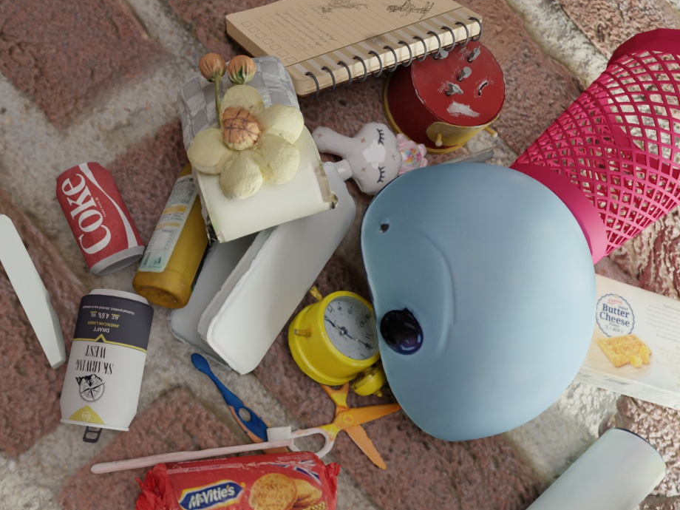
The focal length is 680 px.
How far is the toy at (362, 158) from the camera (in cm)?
70.6
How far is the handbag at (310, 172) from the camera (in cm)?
57.8
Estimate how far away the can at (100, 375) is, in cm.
58.5
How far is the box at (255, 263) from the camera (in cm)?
66.0
